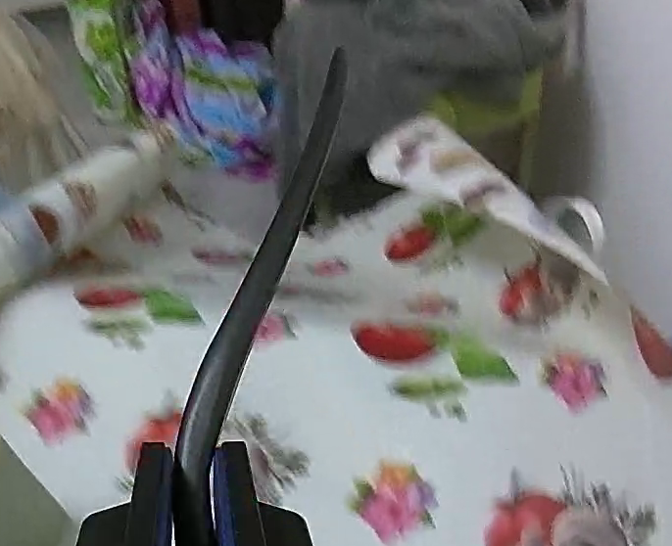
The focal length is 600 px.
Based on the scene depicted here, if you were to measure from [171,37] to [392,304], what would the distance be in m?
1.159

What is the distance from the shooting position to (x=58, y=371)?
1.376ft

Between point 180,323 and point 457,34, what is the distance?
424mm

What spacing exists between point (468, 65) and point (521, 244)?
203mm

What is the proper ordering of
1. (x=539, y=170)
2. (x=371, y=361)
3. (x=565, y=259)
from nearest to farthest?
1. (x=371, y=361)
2. (x=565, y=259)
3. (x=539, y=170)

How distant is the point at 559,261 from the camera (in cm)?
51.1

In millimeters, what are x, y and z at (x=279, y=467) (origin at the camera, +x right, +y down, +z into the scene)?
(-33, 125, 374)

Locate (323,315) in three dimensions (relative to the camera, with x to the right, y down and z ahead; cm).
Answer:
(-0.9, 3.3, 47.5)

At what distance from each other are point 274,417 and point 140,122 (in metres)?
1.160

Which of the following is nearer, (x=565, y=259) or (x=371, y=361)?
(x=371, y=361)

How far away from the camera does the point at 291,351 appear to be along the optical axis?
43.9 centimetres

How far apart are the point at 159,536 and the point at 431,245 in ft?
1.959

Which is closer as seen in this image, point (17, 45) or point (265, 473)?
point (265, 473)

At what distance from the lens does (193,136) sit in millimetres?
1297

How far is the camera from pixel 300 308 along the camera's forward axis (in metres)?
0.486

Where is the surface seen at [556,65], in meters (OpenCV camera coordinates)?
(0.400, -0.354, 0.959)

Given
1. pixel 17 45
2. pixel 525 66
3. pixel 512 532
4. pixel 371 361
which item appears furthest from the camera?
pixel 17 45

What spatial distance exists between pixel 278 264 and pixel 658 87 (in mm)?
669

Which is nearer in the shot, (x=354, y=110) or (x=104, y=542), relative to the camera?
(x=104, y=542)

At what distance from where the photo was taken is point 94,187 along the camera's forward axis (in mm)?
598

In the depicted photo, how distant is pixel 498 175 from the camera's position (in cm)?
51.9

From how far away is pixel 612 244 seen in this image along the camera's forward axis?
2.543 ft

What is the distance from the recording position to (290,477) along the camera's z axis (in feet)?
1.214
